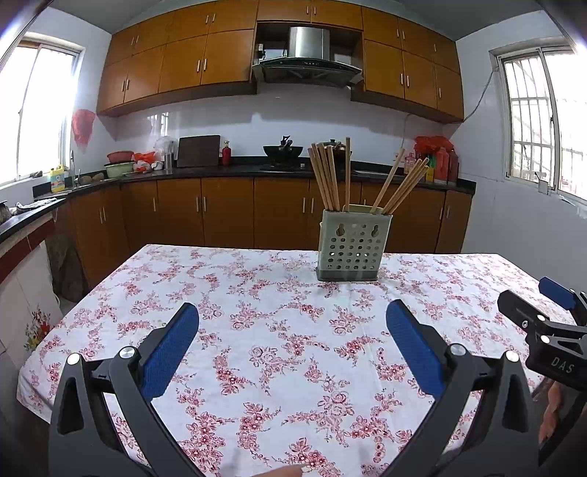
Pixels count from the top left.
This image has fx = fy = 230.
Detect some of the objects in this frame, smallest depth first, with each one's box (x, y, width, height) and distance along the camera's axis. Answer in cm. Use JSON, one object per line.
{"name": "stainless steel range hood", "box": [252, 27, 110, 60], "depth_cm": 129.2}
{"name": "brown wooden cabinet", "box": [201, 30, 53, 55], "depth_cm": 130.9}
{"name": "brown wooden cabinet", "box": [364, 40, 40, 58], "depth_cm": 138.4}
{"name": "brown wooden cabinet", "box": [434, 65, 30, 54], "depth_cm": 139.2}
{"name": "brown wooden cabinet", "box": [402, 51, 35, 57], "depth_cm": 143.8}
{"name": "brown wooden cabinet", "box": [157, 178, 48, 68], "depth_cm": 149.5}
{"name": "brown wooden cabinet", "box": [121, 181, 39, 73], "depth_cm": 151.2}
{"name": "brown wooden cabinet", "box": [201, 178, 53, 70], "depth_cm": 152.7}
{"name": "brown wooden cabinet", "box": [254, 178, 56, 72], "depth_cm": 155.6}
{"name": "brown wooden cabinet", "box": [436, 191, 36, 63], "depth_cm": 166.9}
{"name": "red bottle", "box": [222, 141, 9, 25], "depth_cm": 186.2}

